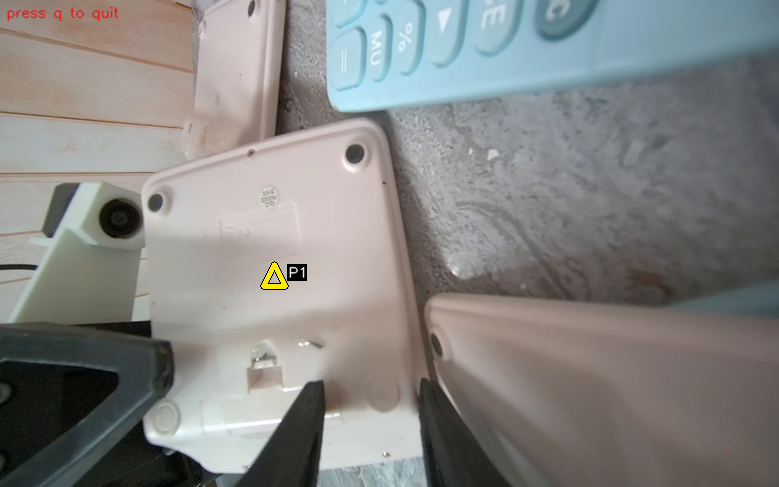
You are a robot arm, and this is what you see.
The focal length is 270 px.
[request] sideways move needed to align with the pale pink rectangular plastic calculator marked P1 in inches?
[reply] left 1.5 inches
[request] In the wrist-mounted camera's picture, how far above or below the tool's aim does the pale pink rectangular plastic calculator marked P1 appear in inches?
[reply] up 1.2 inches
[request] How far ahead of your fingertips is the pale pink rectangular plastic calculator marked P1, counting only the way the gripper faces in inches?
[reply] 0.9 inches
